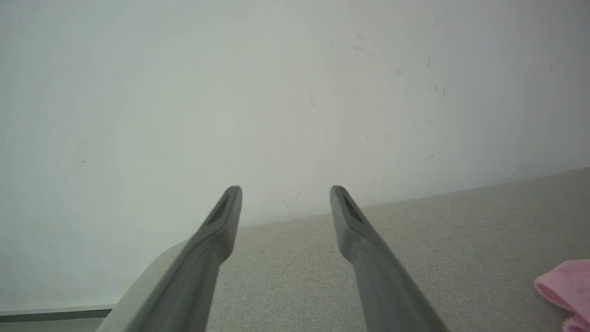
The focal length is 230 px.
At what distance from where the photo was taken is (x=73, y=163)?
61.9 centimetres

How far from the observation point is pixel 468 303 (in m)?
0.213

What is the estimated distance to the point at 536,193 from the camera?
1.120 ft

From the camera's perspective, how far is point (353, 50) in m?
0.514

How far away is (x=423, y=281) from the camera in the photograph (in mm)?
248

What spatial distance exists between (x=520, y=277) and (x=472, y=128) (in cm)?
42.3

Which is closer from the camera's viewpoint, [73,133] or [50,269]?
[73,133]

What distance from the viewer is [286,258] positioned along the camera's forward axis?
0.346 m

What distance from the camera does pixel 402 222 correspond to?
1.178 ft

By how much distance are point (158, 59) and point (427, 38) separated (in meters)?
0.625

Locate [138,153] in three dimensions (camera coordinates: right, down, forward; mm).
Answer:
(-421, -15, 603)

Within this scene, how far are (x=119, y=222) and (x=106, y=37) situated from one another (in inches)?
20.24

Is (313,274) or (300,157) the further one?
(300,157)

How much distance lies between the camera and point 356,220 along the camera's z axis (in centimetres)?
8.6

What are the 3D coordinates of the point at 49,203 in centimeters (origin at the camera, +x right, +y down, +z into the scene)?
(-76.1, 13.6, 66.4)

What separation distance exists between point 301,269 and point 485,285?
0.684ft

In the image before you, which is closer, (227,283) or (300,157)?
(227,283)
